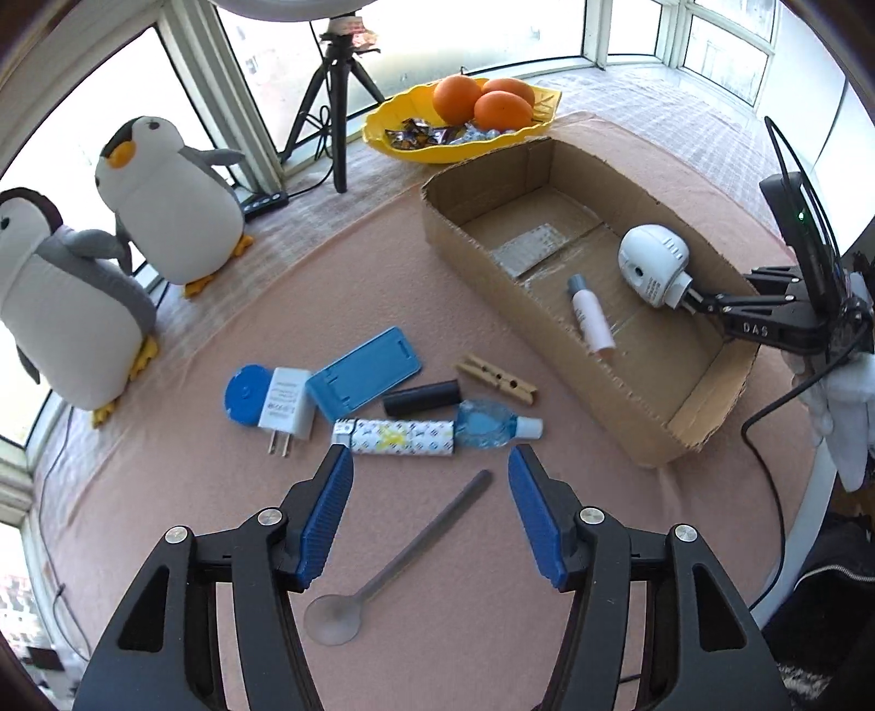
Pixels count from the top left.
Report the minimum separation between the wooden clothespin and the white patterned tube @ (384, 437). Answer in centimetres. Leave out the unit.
3.4
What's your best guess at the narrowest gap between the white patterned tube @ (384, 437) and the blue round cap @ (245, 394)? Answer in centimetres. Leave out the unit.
6.4
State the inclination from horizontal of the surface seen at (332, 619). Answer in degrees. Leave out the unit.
1
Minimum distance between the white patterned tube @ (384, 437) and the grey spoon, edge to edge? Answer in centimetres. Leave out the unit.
2.1
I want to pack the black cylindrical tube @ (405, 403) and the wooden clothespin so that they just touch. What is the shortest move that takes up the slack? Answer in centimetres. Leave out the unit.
1.1
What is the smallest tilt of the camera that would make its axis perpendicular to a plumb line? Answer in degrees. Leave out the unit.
63
